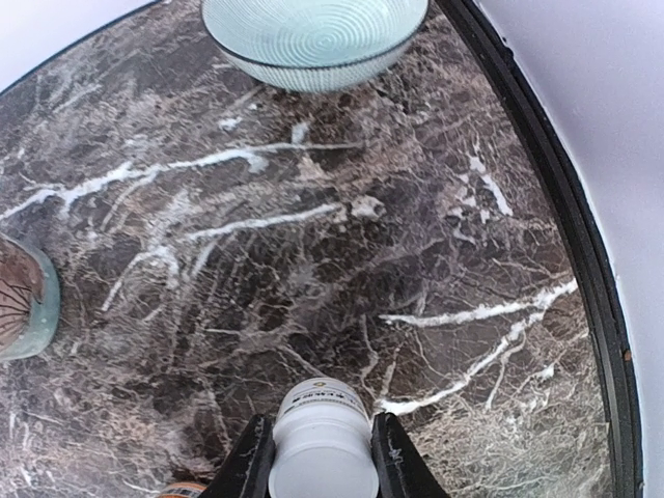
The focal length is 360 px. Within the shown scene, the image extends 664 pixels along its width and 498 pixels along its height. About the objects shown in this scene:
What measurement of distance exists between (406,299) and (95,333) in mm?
175

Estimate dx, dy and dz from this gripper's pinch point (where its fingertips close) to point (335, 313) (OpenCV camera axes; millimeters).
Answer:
(6, -21, 78)

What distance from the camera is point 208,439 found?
163mm

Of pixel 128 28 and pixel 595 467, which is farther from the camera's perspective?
pixel 128 28

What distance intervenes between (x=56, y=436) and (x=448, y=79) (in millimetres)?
338

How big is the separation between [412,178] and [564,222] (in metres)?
0.111

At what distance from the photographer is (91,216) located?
0.187 m

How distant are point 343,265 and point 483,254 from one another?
0.074 m

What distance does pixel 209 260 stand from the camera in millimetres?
179

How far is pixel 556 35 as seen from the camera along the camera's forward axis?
0.189 metres

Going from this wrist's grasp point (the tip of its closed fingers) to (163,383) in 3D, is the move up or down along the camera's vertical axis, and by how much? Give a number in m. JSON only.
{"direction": "down", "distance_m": 0.020}

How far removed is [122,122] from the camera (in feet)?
0.646

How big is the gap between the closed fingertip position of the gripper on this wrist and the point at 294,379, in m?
0.076

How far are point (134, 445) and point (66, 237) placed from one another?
0.439 ft

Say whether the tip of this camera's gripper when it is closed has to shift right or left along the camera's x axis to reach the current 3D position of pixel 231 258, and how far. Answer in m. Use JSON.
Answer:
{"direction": "left", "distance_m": 0.047}

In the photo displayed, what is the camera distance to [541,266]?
0.559 feet

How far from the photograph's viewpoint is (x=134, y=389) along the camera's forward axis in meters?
0.168

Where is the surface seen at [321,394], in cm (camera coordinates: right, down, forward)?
(-0.1, 4.4, 10.2)

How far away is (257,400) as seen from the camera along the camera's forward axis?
16.6 cm

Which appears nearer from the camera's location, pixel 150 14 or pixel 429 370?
pixel 429 370

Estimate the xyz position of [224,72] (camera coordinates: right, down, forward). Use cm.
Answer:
(-6.2, -11.1, 19.9)

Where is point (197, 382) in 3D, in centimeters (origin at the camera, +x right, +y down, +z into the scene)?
(-6.5, 6.9, 16.8)

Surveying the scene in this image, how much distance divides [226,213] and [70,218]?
111 millimetres

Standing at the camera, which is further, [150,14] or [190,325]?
[150,14]

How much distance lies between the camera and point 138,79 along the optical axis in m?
0.202
